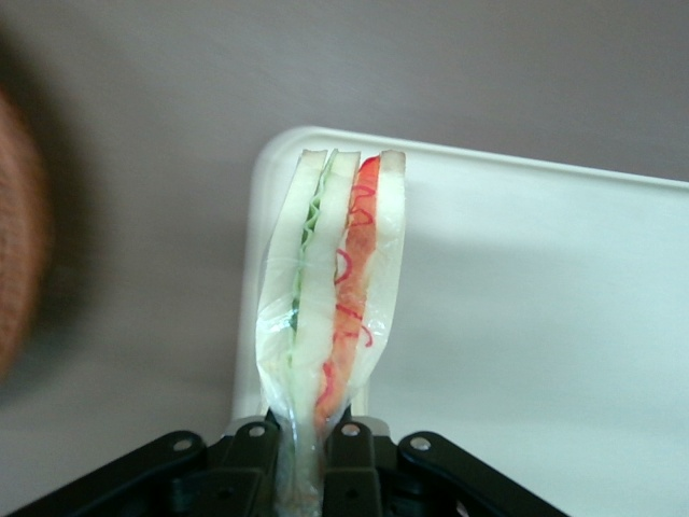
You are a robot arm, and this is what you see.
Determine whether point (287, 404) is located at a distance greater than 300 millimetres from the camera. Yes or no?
No

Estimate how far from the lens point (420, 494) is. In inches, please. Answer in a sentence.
The estimated depth of point (420, 494) from the camera is 4.1 inches.

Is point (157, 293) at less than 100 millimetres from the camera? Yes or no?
No

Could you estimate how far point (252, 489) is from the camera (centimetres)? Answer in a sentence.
Point (252, 489) appears at a camera distance of 8.7 centimetres.

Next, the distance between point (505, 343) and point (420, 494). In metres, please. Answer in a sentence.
The 3D distance between point (505, 343) and point (420, 494) comes to 0.189 metres.

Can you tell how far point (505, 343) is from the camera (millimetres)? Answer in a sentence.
In camera coordinates, point (505, 343) has a depth of 274 millimetres.

